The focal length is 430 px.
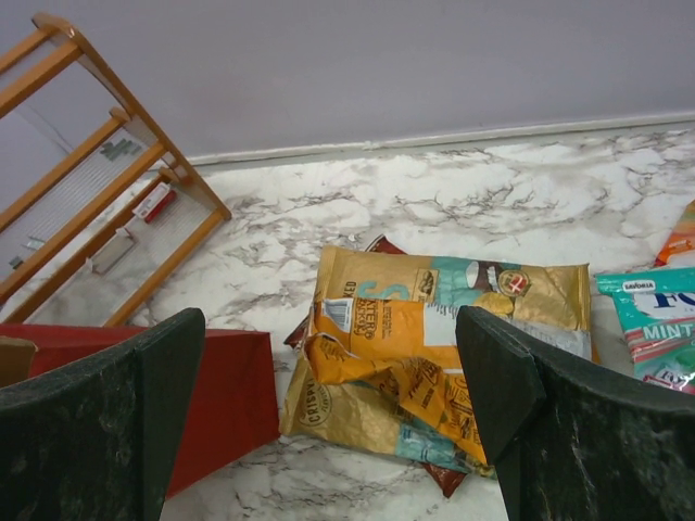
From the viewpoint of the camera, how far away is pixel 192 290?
23.33 inches

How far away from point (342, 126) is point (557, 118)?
299 millimetres

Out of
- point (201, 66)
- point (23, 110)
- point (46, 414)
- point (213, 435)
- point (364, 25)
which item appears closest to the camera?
point (46, 414)

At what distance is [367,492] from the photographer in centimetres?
39.4

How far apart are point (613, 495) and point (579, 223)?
0.469m

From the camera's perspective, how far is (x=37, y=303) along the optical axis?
641 mm

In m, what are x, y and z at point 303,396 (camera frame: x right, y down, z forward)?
(-0.046, 0.135, 0.430)

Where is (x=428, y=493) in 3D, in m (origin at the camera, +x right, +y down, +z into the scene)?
(0.071, 0.207, 0.380)

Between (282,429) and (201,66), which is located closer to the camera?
(282,429)

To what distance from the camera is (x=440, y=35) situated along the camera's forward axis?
1.636ft

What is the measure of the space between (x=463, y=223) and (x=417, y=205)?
0.066m

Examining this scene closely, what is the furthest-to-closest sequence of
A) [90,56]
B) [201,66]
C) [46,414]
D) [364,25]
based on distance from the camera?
[201,66] → [364,25] → [90,56] → [46,414]

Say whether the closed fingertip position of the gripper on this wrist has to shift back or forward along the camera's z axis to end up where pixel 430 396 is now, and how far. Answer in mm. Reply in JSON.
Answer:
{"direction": "forward", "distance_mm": 205}

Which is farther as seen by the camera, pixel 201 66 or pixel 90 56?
pixel 201 66

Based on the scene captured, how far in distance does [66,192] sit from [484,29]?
54.4 centimetres

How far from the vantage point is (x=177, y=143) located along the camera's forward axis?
0.745m

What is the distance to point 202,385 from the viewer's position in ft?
1.147

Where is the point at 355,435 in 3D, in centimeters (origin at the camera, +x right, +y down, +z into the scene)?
(0.6, 15.8, 39.0)

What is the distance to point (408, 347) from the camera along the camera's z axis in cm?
38.9

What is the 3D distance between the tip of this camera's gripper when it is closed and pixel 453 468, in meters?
0.278

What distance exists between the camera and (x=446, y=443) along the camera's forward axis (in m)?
0.364

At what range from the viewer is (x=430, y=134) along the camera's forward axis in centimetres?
62.0

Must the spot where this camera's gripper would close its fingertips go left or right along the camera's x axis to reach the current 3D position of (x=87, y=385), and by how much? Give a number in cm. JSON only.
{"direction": "left", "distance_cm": 4.4}

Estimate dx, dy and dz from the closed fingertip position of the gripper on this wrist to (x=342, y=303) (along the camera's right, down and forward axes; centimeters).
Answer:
(0.0, 2.3, 28.0)

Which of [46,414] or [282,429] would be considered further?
[282,429]

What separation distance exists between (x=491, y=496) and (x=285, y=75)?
0.551 metres

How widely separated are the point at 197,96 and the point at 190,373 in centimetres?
61.3
